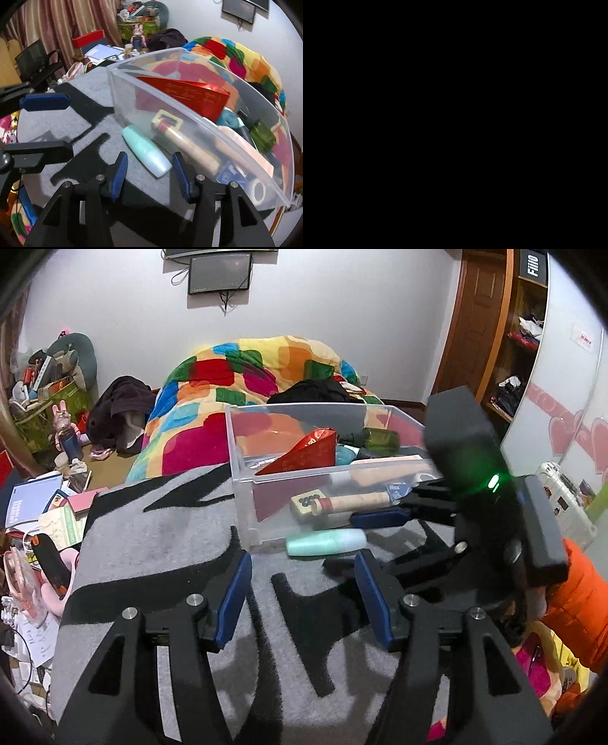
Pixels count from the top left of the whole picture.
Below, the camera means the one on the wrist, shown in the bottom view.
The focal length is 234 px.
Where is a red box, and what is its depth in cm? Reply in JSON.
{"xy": [308, 454], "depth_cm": 23.5}
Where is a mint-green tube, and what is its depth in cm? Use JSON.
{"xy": [326, 541], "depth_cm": 19.6}
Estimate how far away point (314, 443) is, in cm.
24.2
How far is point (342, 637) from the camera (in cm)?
14.3
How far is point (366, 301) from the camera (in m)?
1.329
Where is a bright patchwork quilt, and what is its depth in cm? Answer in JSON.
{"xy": [243, 375], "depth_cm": 71.1}
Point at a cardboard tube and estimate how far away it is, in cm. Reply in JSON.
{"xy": [353, 501], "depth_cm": 19.9}
